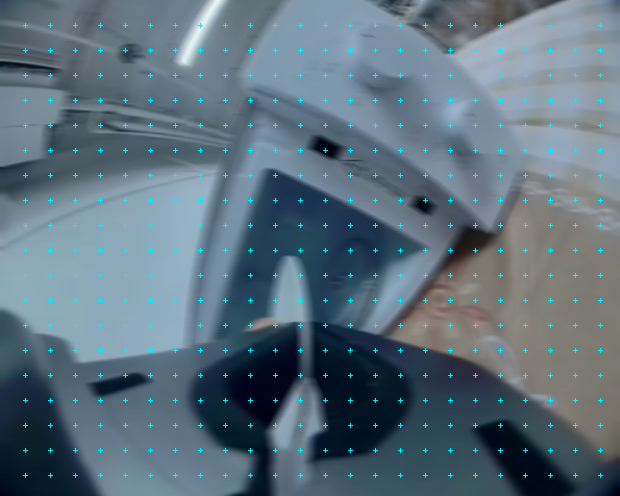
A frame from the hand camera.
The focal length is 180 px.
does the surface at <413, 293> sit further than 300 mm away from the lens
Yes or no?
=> no
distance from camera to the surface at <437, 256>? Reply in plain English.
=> I'd say 173 mm.
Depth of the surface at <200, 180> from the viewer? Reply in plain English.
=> 1803 mm, roughly.
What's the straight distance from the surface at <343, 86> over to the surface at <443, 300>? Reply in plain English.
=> ~232 mm
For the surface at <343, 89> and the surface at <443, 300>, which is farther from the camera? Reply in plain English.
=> Probably the surface at <443, 300>.
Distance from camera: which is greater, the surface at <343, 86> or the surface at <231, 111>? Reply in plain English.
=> That would be the surface at <231, 111>.
